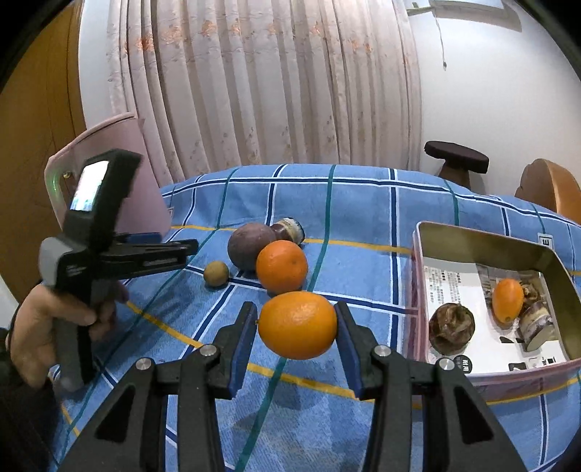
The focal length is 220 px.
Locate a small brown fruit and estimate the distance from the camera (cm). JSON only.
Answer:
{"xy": [216, 273], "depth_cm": 20.9}

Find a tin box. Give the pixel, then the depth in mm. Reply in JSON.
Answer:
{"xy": [482, 247], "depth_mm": 170}

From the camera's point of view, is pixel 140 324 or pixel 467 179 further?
pixel 467 179

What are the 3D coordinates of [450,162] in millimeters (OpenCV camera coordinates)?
(1299, -722, 1393)

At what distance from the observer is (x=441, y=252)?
0.20 m

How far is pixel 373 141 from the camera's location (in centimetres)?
146.2

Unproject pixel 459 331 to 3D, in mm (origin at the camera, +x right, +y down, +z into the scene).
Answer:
(116, 57, 116)

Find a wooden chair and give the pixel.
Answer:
(548,188)

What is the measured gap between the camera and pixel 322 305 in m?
0.10

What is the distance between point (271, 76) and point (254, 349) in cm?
116.0

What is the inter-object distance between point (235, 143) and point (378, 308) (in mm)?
953

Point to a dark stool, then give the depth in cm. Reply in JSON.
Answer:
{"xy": [455, 157], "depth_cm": 127.5}

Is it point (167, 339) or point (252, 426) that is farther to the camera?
point (167, 339)

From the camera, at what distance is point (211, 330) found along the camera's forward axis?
0.568ft

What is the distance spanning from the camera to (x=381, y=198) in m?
0.24

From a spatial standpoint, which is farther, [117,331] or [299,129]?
[299,129]

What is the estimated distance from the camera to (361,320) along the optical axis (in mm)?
167

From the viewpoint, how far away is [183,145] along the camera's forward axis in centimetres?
78.0

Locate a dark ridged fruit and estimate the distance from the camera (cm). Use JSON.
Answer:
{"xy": [290, 228], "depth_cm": 23.5}

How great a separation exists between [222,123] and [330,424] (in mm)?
1015

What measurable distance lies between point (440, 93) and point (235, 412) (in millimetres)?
2590

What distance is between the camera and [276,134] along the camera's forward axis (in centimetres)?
103.2

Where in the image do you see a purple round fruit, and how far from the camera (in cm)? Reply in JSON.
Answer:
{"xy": [250, 245], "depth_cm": 20.1}
